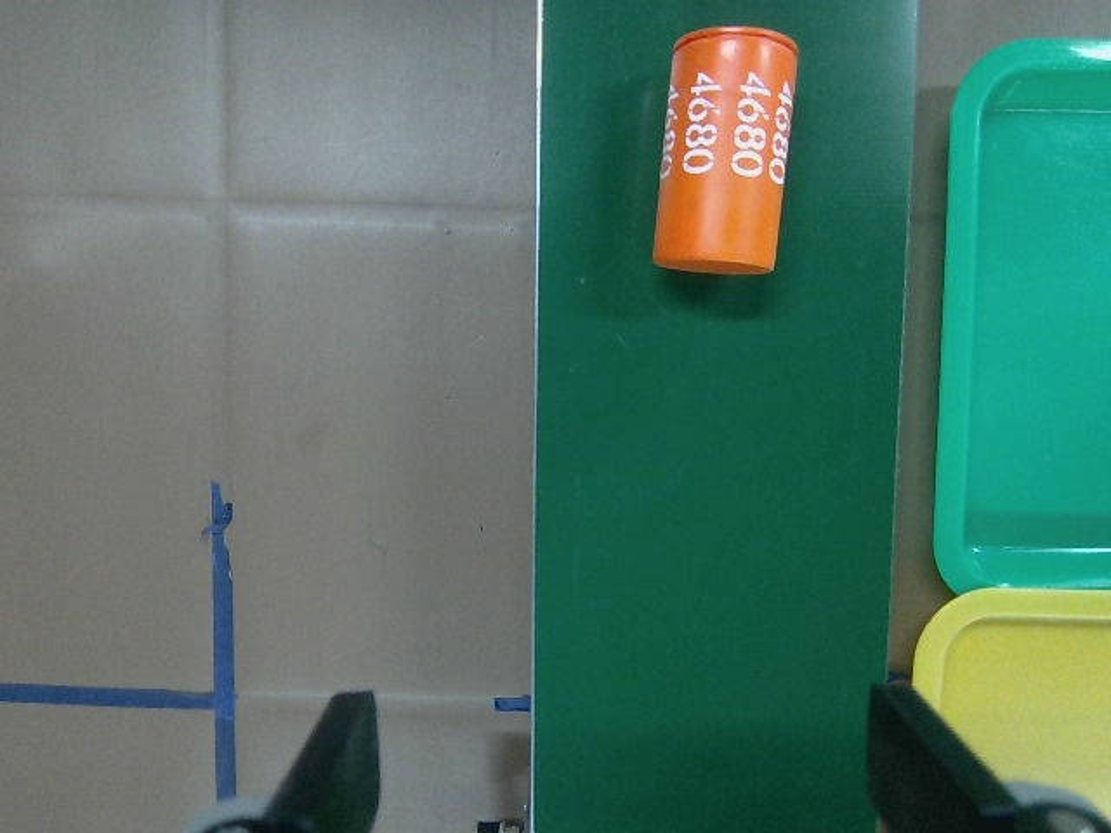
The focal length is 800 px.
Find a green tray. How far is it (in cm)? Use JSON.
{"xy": [1025, 420], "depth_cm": 39.8}
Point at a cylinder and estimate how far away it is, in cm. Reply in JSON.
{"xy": [731, 96], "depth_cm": 27.6}
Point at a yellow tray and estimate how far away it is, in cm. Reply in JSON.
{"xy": [1012, 663], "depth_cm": 40.9}
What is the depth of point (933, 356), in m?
0.39
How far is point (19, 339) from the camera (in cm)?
39.3
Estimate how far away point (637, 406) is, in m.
0.33
